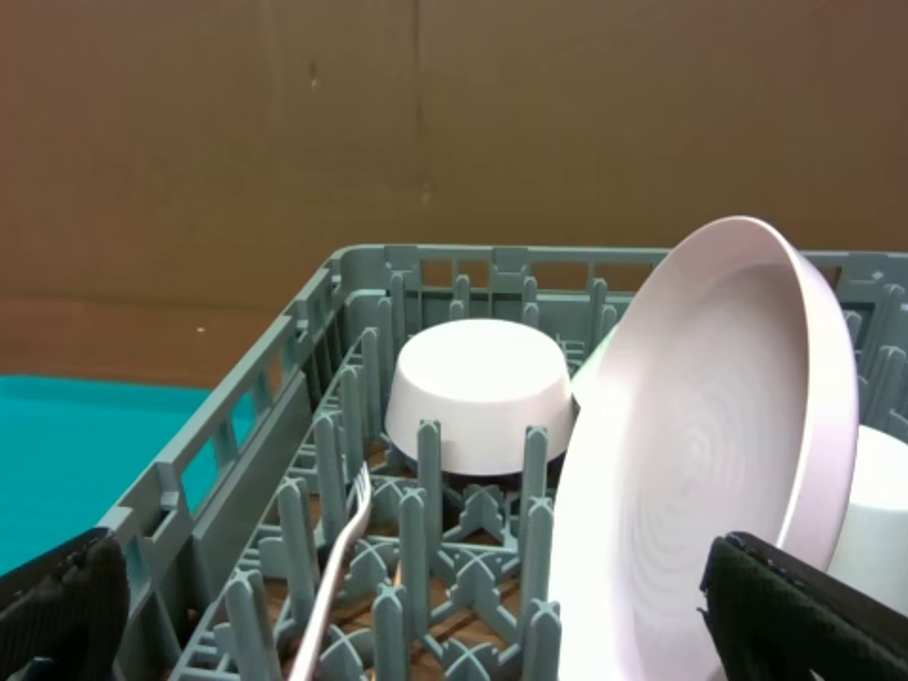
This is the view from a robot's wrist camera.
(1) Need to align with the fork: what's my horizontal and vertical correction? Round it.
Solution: 4 cm left / 15 cm down.
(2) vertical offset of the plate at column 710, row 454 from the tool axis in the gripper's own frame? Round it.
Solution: 7 cm down.
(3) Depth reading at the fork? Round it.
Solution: 25 cm.
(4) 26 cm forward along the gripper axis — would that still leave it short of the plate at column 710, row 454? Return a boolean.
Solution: False
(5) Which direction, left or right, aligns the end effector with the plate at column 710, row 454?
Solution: Right.
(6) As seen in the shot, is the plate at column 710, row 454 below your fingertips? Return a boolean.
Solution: False.
